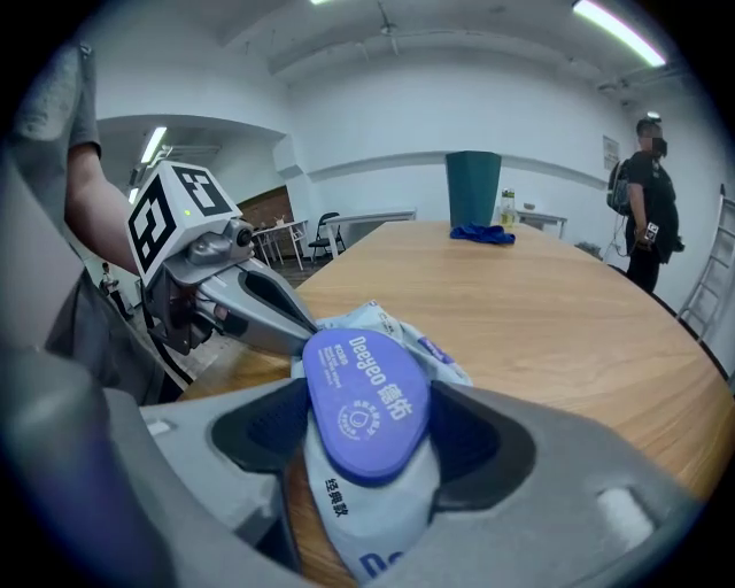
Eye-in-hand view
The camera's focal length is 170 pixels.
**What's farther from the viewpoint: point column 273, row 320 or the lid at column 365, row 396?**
Point column 273, row 320

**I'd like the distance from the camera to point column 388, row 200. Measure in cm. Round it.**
228 centimeters

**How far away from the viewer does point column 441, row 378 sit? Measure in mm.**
103 millimeters

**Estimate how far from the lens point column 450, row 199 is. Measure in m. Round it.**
0.60 meters

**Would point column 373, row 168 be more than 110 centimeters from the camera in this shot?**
Yes

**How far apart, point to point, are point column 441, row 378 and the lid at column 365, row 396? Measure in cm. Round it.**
5 centimeters

